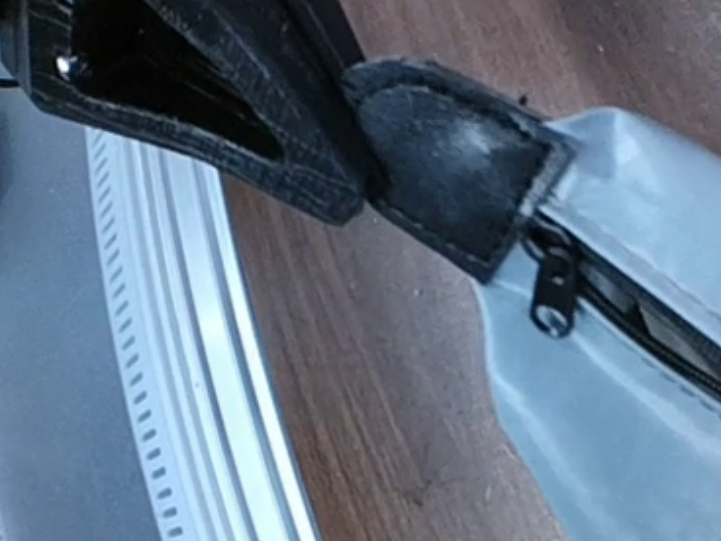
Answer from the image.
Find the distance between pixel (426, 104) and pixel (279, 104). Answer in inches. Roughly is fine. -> ~1 in.
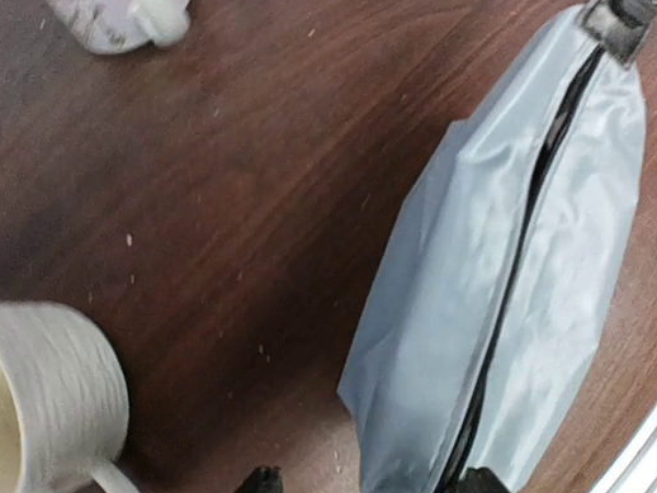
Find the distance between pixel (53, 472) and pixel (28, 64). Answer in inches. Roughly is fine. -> ~11 in.
